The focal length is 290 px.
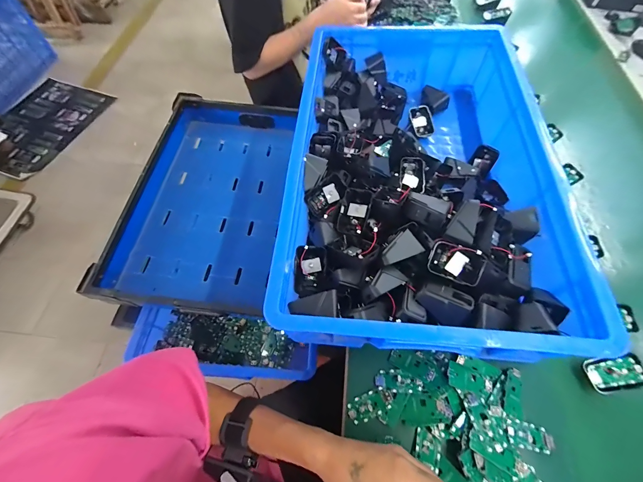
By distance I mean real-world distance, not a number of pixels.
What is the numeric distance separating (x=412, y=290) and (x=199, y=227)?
0.568m

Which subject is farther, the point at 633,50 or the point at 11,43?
the point at 11,43

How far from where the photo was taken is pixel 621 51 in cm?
81.3

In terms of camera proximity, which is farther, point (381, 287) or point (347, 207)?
point (347, 207)

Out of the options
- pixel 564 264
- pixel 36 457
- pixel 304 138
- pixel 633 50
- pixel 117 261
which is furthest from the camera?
pixel 633 50

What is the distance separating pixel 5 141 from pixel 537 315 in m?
2.450

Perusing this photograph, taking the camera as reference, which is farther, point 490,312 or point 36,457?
point 490,312

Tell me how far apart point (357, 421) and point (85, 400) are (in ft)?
1.054

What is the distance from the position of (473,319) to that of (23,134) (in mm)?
2393

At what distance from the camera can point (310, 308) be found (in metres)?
0.368

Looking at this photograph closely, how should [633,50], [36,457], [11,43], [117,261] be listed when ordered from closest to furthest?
[36,457] → [117,261] → [633,50] → [11,43]

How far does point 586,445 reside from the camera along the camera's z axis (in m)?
0.385

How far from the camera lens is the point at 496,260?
1.306 feet

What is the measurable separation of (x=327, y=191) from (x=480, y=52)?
19.59 inches

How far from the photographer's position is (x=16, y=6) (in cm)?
171.8

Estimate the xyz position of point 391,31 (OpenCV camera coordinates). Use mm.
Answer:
(151, -455, 621)

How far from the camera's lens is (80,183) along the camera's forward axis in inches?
58.63

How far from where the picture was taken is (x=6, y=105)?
5.674 ft

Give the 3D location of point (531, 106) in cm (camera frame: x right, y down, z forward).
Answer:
(35.3, -22.6, 48.1)

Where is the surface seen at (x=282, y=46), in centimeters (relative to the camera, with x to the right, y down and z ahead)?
(-10.5, -52.3, 76.7)

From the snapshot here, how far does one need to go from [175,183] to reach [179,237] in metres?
0.190

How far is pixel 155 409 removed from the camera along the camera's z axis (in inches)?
9.81

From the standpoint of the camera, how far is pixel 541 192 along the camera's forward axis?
16.72 inches
